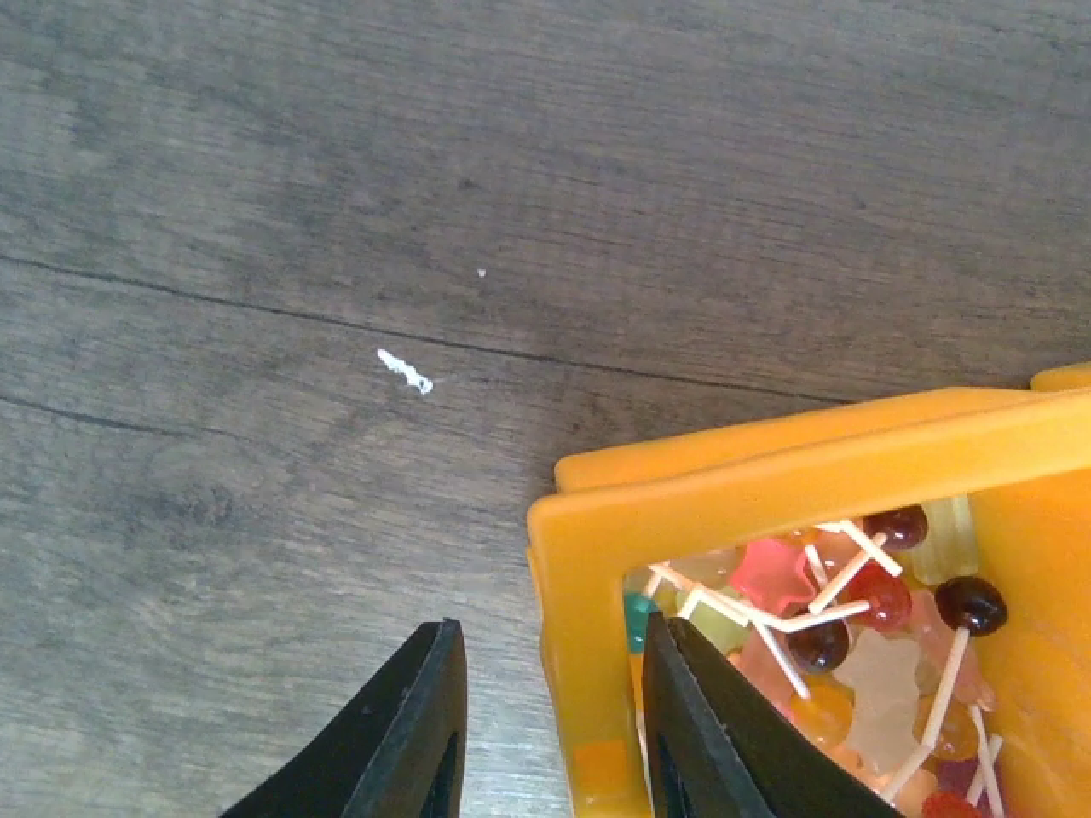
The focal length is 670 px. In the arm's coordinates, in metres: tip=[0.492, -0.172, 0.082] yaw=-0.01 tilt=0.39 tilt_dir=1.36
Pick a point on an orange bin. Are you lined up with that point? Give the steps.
Orange bin: at (653, 501)
Where the gripper would land: (556, 658)
Offset right in the picture ~ 0.014 m
Offset up in the picture ~ 0.023 m
Picture right, in the arm's axes = (cos(yaw), sin(yaw)) = (cos(-0.01), sin(-0.01)) = (1.000, -0.010)
Picture up, in the arm's axes = (-sin(yaw), cos(yaw)) = (0.010, 1.000)
Move = offset right * picture right + offset up * picture up = 0.014 * (1.000, -0.010) + 0.023 * (0.010, 1.000) = (0.014, 0.023) m
New position = tip + move = (0.492, -0.172) + (0.014, 0.023) = (0.506, -0.149) m
Length of the move = sqrt(0.014**2 + 0.023**2) = 0.027 m
Lined up (within 0.02 m)? 0.027 >= 0.02, so no
